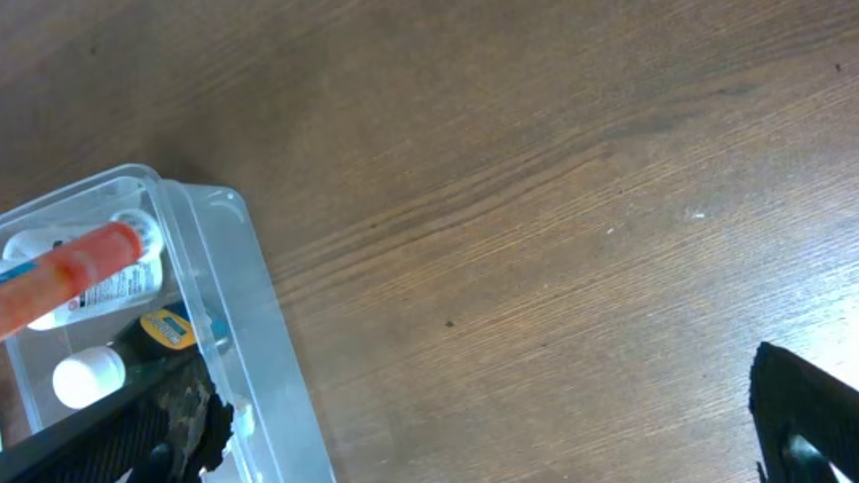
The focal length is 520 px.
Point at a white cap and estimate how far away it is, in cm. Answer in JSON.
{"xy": [89, 376], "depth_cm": 28.7}
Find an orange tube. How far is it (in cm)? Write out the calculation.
Position in the image: (10, 299)
Edge pixels: (36, 258), (60, 304)
Apparent span = √((60 − 36)² + (304 − 258)²) = 52 px
Real span ≈ 2.5 cm
Depth = focal length × real span ÷ apparent span = 520 × 2.5 ÷ 52 = 25.0 cm
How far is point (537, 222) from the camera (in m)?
0.356
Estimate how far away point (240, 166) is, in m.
0.396
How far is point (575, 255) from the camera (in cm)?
35.2
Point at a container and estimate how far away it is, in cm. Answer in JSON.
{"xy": [214, 265], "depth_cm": 33.0}
